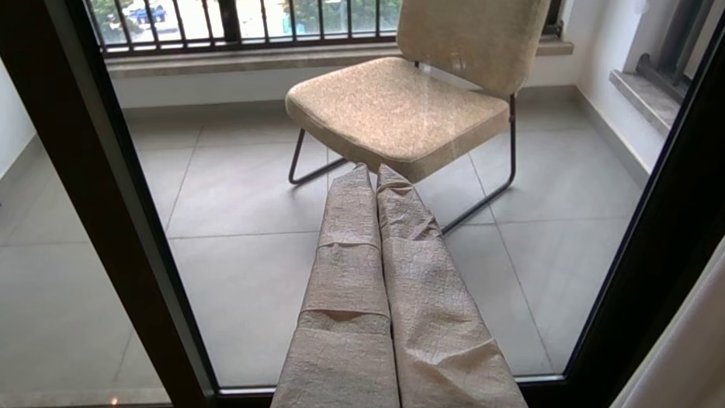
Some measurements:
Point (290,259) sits 62.8in from the camera.
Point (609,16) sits 76.1in from the camera.
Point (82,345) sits 54.6in from the camera.
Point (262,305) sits 57.9in from the camera.
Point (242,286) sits 60.1in from the camera.
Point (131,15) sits 82.1in from the camera.
